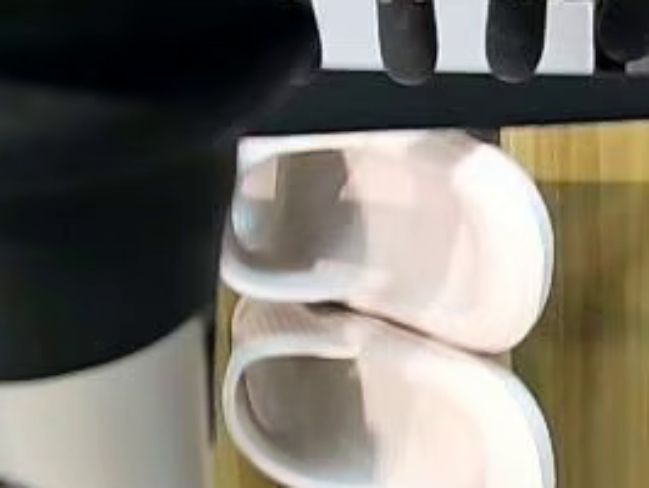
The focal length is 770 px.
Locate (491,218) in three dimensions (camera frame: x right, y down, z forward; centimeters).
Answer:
(7.1, -1.1, 31.7)

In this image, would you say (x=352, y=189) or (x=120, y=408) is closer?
(x=120, y=408)

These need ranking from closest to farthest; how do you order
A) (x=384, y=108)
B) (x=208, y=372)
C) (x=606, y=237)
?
1. (x=208, y=372)
2. (x=384, y=108)
3. (x=606, y=237)

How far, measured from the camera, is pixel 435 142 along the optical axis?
1.133 feet

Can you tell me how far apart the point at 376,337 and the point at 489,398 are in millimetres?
77

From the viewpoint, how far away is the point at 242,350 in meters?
0.411

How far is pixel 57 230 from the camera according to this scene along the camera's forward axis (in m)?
0.055

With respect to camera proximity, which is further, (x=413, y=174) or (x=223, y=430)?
(x=223, y=430)

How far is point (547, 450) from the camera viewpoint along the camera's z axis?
32.8cm

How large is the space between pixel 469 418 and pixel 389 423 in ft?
0.225

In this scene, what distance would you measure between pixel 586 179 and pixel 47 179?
0.498m

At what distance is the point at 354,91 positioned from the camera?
0.965 feet

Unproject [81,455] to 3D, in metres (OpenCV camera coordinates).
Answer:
(-0.021, 0.018, 0.067)

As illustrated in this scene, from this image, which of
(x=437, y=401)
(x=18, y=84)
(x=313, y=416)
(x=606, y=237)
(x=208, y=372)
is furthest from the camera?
(x=606, y=237)

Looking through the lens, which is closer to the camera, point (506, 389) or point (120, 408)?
point (120, 408)

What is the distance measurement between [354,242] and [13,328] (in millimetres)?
346

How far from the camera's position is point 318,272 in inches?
16.32

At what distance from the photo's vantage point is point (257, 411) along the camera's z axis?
0.415 m

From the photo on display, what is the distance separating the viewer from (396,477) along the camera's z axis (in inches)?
15.38

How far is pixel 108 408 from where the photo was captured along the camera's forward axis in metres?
0.066

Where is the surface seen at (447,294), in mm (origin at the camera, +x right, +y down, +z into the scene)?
(57, 23, 344)

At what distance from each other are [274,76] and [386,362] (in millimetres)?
334
